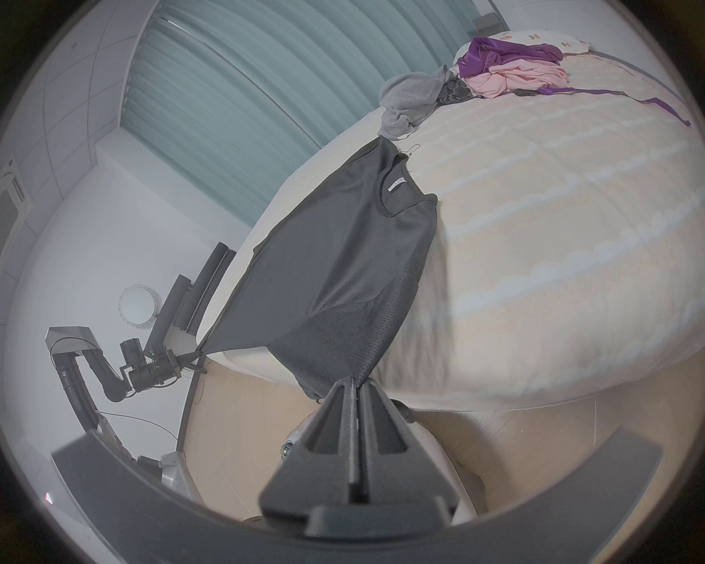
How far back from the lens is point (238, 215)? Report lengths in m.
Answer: Looks like 2.392 m.
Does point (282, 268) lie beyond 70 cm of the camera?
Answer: No.
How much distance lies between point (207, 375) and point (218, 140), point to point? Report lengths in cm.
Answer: About 255.5 cm.
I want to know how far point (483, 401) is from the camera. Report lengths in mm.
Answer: 119 mm from the camera.
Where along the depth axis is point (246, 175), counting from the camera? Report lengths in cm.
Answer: Looks like 182.8 cm.
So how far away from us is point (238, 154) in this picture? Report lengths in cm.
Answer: Maybe 159.6 cm.
